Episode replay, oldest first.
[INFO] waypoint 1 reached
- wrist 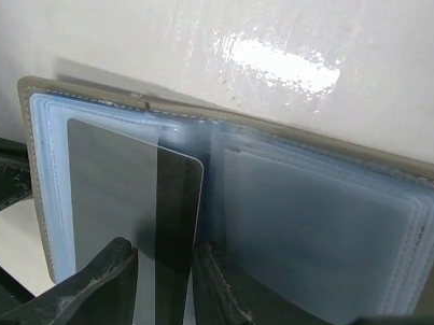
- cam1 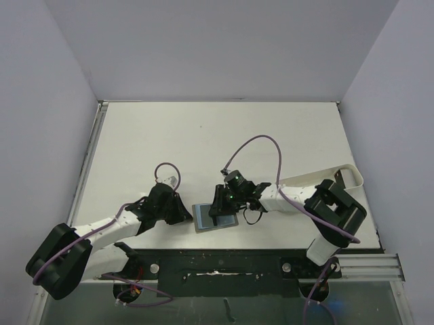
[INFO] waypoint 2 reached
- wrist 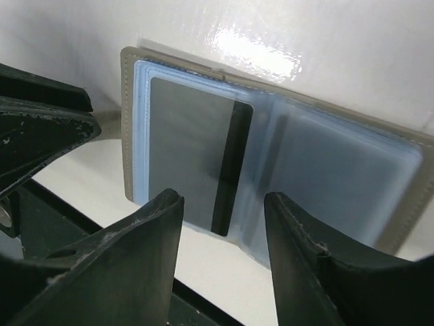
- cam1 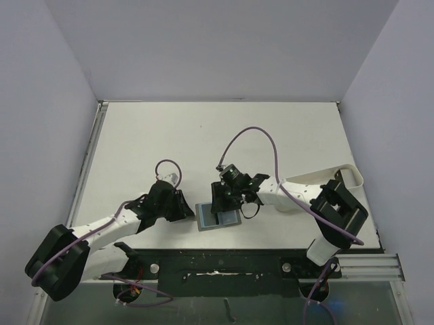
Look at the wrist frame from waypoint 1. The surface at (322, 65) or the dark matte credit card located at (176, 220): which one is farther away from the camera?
the dark matte credit card located at (176, 220)
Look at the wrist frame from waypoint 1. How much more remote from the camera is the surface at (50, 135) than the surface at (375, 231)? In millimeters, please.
~40 mm
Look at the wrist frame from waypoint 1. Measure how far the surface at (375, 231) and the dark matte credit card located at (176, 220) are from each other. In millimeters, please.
~60 mm
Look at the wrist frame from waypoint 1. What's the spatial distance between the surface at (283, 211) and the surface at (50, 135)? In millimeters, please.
~88 mm
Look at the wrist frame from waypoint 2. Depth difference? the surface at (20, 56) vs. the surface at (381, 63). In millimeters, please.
~97 mm
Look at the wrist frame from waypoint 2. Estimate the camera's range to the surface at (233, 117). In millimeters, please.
~147 mm
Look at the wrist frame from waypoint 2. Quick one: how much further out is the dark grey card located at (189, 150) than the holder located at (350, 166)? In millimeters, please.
~38 mm
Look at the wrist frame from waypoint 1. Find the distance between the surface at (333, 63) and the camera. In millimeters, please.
~111 mm
